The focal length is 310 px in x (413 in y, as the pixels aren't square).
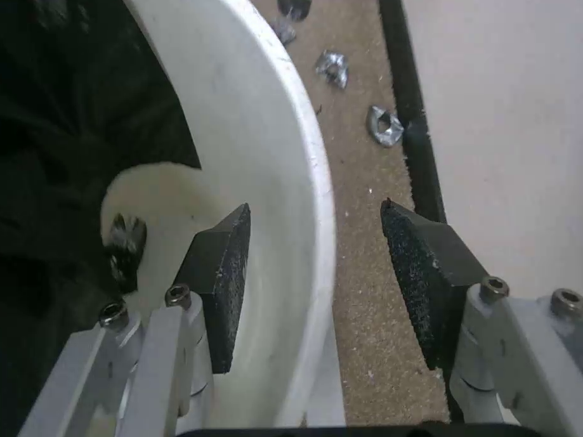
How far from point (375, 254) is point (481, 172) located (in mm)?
166

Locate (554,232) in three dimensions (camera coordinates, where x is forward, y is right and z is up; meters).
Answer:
(0.300, 0.259, -0.010)

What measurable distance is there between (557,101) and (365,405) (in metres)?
0.337

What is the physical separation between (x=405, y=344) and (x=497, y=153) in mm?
223

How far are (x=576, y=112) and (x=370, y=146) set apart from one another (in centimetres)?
27.3

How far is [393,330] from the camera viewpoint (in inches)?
17.28

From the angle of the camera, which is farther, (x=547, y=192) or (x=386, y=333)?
(x=386, y=333)

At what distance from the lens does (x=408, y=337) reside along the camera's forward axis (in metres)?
0.441

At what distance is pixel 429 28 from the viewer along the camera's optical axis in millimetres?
466

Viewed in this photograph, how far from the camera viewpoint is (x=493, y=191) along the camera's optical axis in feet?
1.211

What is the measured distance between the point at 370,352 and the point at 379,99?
0.323 m

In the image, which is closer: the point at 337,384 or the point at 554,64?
the point at 554,64

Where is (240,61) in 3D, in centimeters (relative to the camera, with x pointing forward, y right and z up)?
(19.5, -3.3, 7.5)

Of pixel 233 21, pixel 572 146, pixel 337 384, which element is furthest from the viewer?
pixel 337 384

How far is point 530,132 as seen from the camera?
0.321 meters

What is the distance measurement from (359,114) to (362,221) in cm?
14.3

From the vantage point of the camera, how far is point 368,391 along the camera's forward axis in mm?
414

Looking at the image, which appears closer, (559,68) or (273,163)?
(273,163)

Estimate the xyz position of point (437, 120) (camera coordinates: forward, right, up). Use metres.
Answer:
(0.463, 0.220, 0.111)

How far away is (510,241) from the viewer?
0.346 metres

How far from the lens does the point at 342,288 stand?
44.9 cm

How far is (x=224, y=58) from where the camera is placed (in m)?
0.200

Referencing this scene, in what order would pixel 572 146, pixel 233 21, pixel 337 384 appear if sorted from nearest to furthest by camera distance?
pixel 233 21 → pixel 572 146 → pixel 337 384
